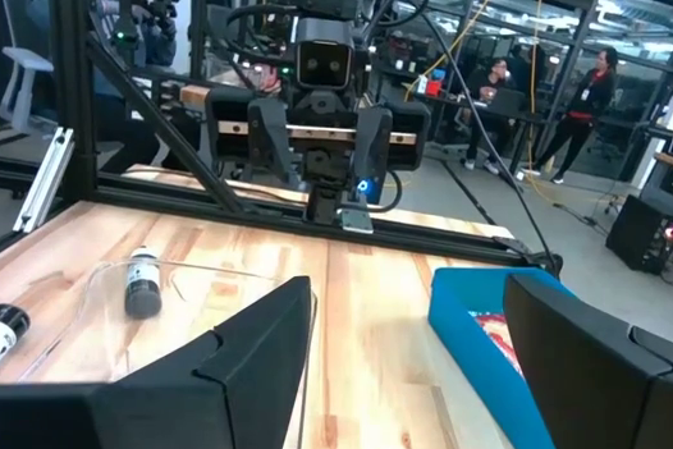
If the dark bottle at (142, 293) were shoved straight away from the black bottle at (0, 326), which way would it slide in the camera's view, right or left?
Right
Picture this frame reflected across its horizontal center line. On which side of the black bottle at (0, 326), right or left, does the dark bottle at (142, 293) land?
Right
